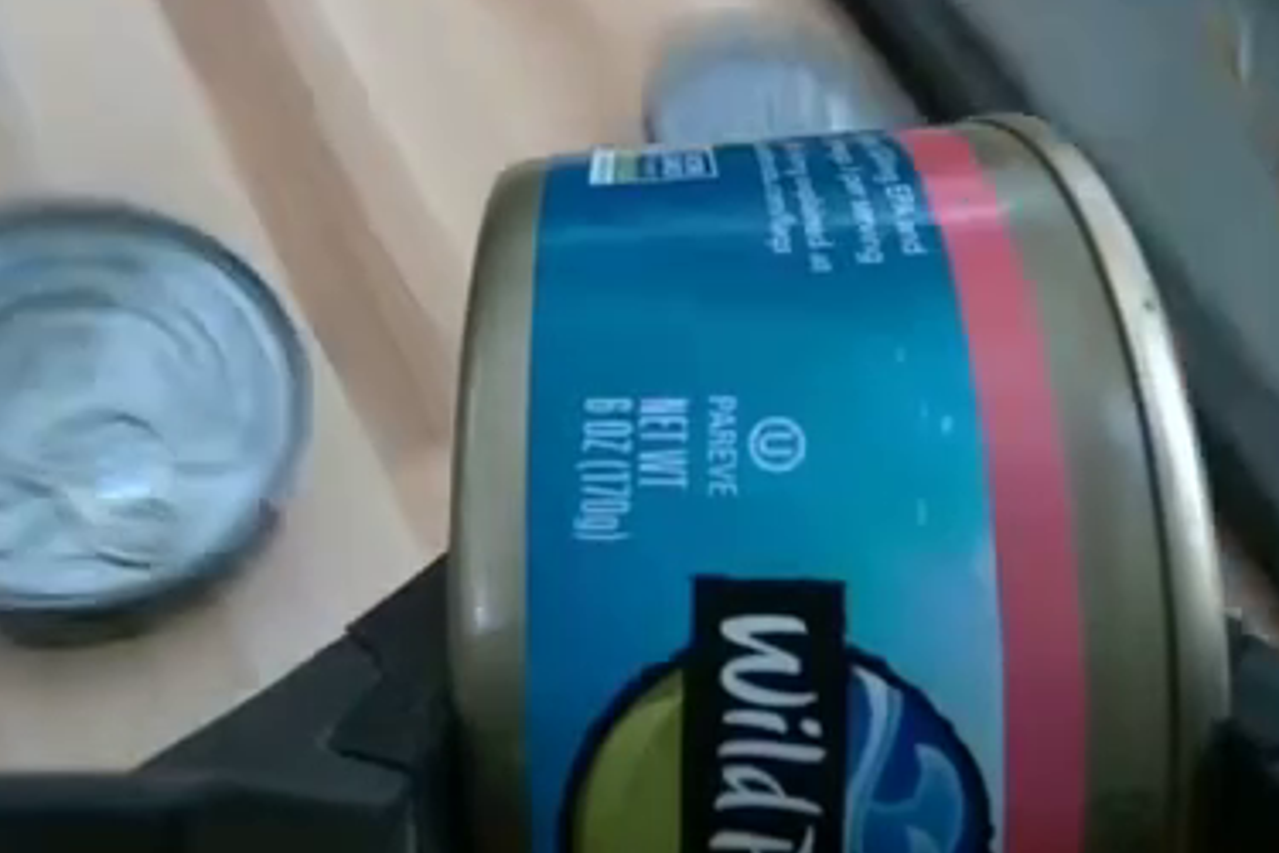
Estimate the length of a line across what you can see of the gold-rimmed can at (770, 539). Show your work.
Physical size ≈ 4.7 cm
Opposite edges: (451, 539), (1215, 539)
Size in the image = 1215 - 451 = 764 px
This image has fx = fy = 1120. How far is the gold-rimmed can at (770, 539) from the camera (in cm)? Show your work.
Distance from the camera = focal length * physical size / size in the image = 1120 * 4.7 / 764 = 6.9 cm
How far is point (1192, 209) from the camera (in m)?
2.00
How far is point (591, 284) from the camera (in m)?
0.08
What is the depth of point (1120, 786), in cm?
6.6
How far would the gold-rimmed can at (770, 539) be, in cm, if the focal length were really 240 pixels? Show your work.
Distance from the camera = focal length * physical size / size in the image = 240 * 4.7 / 764 = 1.5 cm
